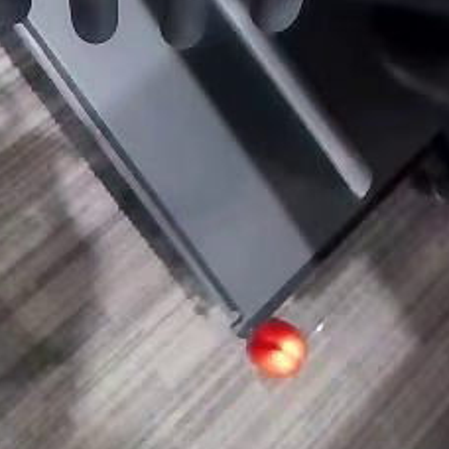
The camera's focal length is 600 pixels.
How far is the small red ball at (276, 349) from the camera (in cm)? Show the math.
True span ~ 6.6 cm
Edge pixels: (247, 349), (308, 349)
Span in pixels = 308 - 247 = 61 px
Depth = focal length * true span / span in pixels = 600 * 6.6 / 61 = 64.9 cm
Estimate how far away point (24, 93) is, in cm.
59.8
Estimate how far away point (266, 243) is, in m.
0.536
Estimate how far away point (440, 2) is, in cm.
6.3
